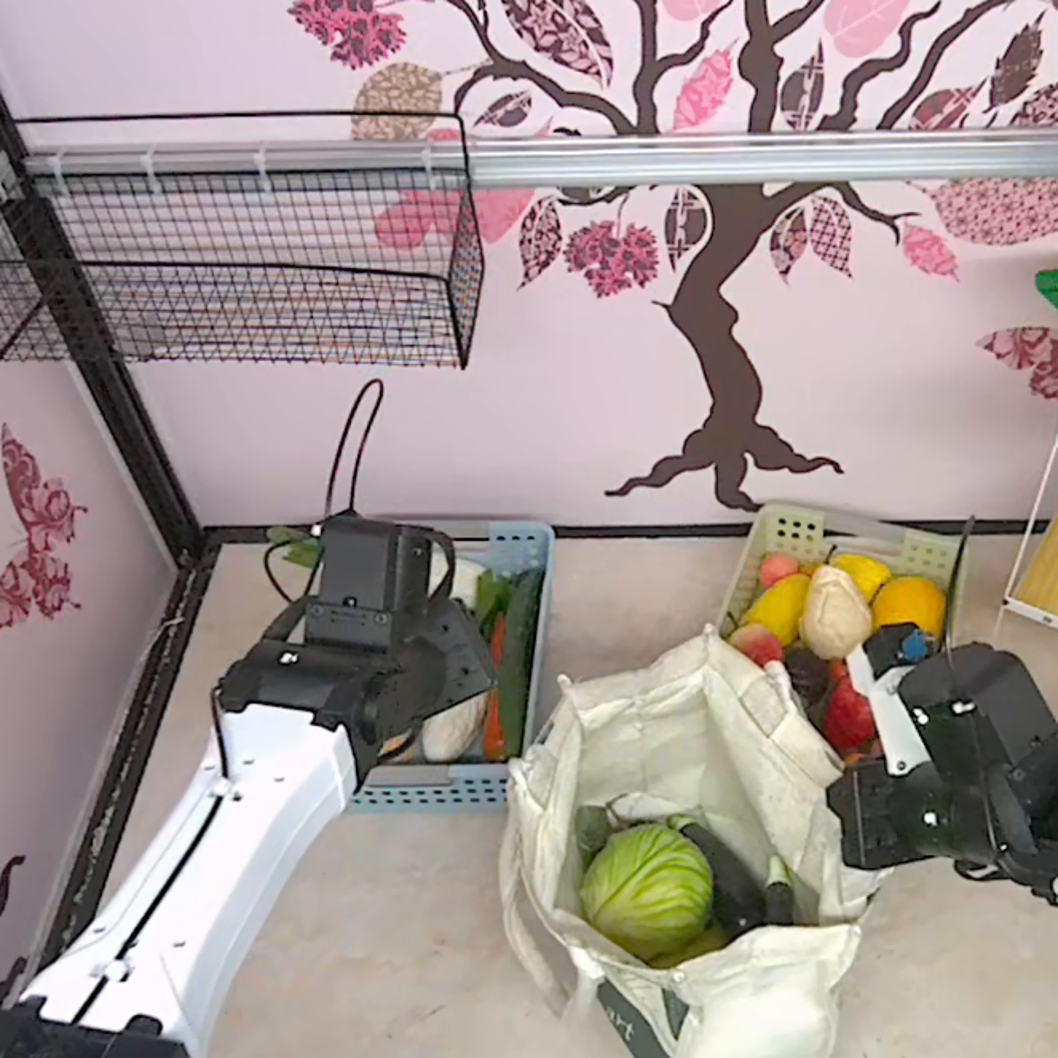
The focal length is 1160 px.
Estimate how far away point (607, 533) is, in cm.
125.7
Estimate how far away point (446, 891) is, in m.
0.964
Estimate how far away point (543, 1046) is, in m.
0.889
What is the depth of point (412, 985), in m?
0.919
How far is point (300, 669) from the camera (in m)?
0.594
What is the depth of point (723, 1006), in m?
0.747
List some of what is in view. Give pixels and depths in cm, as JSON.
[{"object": "beige pear", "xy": [835, 615], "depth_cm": 104.9}, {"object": "green plastic fruit basket", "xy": [899, 544], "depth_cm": 112.8}, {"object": "yellow banana", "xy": [777, 610], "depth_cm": 109.6}]
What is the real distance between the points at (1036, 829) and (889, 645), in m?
0.161
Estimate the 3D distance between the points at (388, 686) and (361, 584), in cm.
6.7
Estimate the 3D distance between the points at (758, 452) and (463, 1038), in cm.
64.4
